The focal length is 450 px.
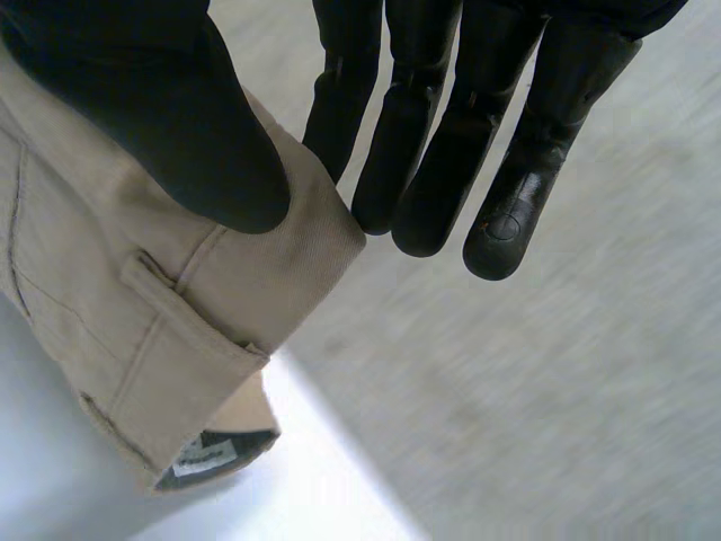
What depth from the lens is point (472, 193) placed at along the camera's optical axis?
1.958 ft

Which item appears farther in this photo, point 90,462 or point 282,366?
point 282,366

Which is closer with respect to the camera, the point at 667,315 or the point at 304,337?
the point at 667,315

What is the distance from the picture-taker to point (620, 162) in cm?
54.6

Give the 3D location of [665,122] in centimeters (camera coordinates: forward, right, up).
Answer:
(53.2, 37.4, 17.5)

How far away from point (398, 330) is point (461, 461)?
0.194 m

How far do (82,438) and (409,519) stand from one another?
17.18 inches

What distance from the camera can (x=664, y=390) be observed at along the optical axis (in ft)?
1.724

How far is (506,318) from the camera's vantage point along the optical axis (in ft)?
1.906

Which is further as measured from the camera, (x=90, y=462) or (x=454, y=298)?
(x=454, y=298)

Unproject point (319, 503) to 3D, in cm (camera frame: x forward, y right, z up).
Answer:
(53.2, -4.5, -28.5)

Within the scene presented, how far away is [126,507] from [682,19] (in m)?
0.792

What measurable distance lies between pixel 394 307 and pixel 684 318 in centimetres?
35.1

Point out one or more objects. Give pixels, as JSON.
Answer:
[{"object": "dark label", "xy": [203, 457]}]

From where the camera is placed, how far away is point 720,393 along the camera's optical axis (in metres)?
0.509

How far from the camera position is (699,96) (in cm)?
52.3

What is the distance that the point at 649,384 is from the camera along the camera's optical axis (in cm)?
53.0

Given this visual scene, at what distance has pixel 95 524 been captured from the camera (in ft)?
1.185
